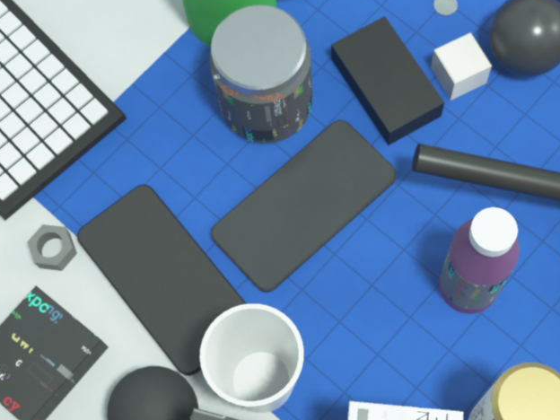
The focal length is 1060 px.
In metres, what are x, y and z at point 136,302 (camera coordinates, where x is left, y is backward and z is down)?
(0.112, -0.831, 0.073)

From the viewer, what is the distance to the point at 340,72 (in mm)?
895

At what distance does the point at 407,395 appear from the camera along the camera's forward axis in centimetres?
80.6

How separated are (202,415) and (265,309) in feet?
0.325

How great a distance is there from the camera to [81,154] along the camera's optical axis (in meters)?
0.878

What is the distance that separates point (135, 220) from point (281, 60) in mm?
179

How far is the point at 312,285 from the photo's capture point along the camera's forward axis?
0.838 metres

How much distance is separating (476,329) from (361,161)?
0.535 feet

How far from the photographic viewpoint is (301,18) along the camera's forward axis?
0.916 m

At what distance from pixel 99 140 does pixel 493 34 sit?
0.334 m

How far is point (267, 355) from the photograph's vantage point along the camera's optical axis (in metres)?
0.817

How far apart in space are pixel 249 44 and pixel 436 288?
239 millimetres

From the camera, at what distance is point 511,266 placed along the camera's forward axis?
2.393 ft

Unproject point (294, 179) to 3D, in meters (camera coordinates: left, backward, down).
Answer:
(-0.012, -0.859, -0.025)

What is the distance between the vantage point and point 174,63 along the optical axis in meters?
0.908

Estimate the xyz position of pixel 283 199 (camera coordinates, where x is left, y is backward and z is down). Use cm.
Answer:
(-0.3, -85.4, -0.8)

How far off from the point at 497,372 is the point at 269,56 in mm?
296

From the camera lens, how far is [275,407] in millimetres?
791
